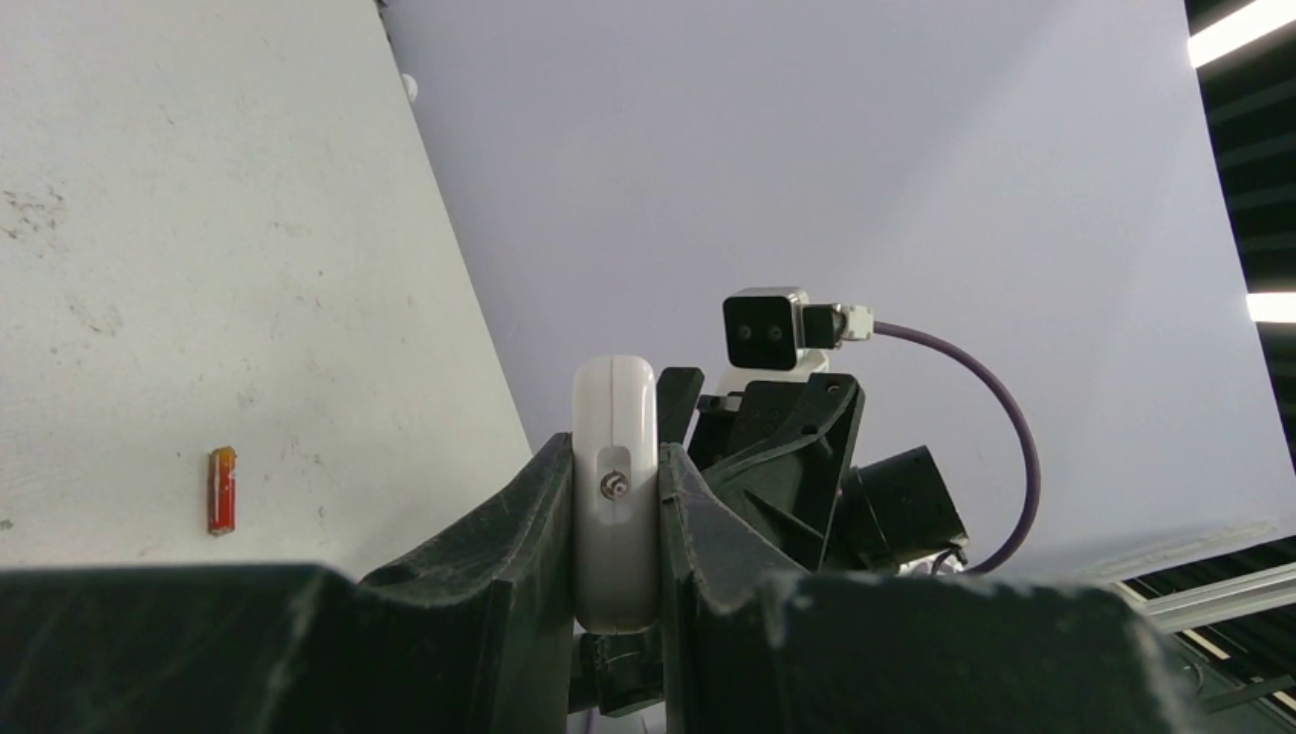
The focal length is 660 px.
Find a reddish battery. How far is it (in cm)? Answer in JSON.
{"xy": [222, 457], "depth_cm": 33.3}
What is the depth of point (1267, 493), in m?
0.841
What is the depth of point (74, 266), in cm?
29.5
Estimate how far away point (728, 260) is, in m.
0.839
